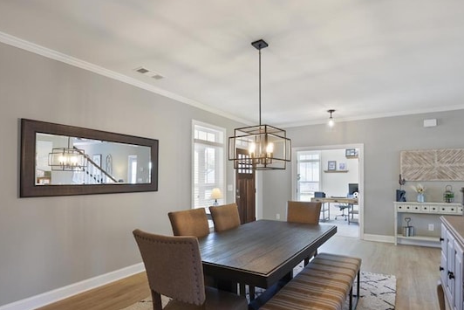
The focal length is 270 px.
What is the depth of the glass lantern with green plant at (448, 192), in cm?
501.2
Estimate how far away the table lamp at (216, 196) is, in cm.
484.4
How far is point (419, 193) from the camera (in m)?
5.22
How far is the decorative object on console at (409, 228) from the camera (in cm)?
525.4
